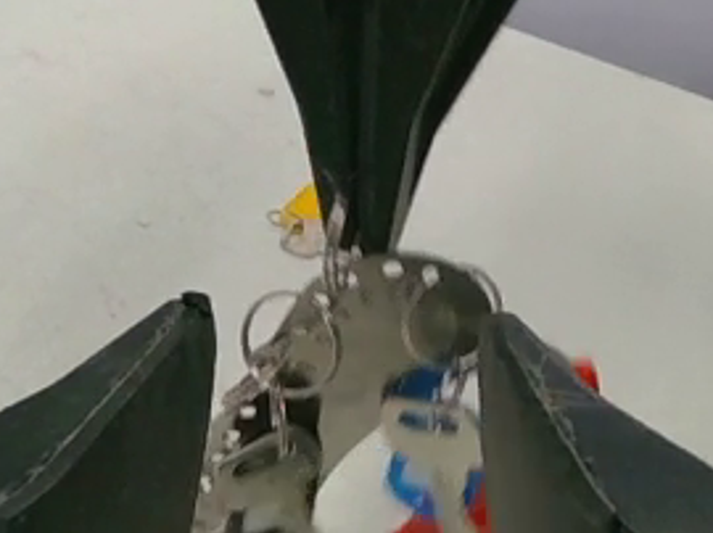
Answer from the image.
Question: Judging by depth only, is pixel (x=415, y=91) nearer to the viewer than pixel (x=320, y=418)? (yes/no)
Answer: yes

Question: What's the camera depth reading for pixel (x=199, y=127)? Answer in a sentence.
Answer: In camera coordinates, pixel (x=199, y=127) has a depth of 23.7 inches.

Question: What depth would a depth sensor at the camera report for pixel (x=260, y=457)? Answer in a sentence.
Answer: The camera sees pixel (x=260, y=457) at a depth of 9.4 inches.

Question: In this image, is pixel (x=495, y=346) over 3.9 inches away from the camera? (yes/no)
Answer: yes

